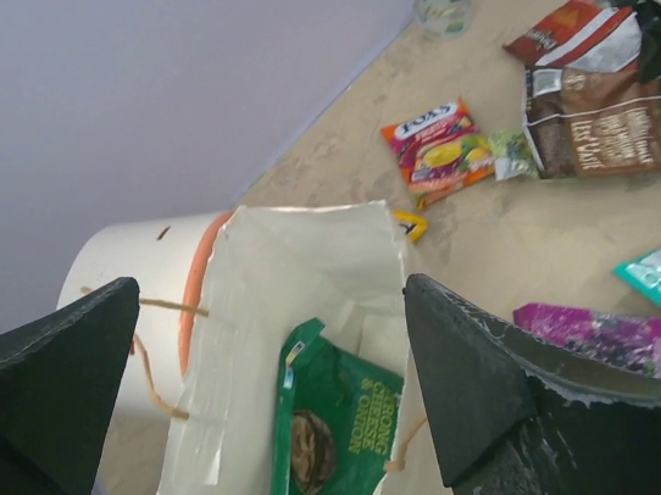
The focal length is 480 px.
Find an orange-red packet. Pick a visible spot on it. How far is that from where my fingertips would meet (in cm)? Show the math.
Where the fingertips would meet: at (270, 286), depth ≈ 14.8 cm
Orange-red packet: at (440, 148), depth ≈ 66.3 cm
Forward = object depth - fingertip depth = 66.3 - 14.8 = 51.5 cm
Right of the fingertips ≈ 21.0 cm
Down from the fingertips ≈ -10.7 cm
Total distance = sqrt(forward^2 + right^2 + down^2) = sqrt(51.5^2 + 21.0^2 + (-10.7)^2) = 56.6 cm
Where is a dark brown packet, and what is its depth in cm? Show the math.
Position in the image: (592, 123)
Opposite edges: (601, 73), (601, 174)
Size in the image = 174 - 73 = 101 px
True size ≈ 11.9 cm
Depth = focal length * true size / size in the image = 480 * 11.9 / 101 = 56.6 cm
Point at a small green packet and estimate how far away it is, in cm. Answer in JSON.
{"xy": [337, 400], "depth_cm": 48.2}
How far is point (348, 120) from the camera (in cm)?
80.2
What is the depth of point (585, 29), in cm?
68.9
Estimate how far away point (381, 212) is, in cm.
35.2
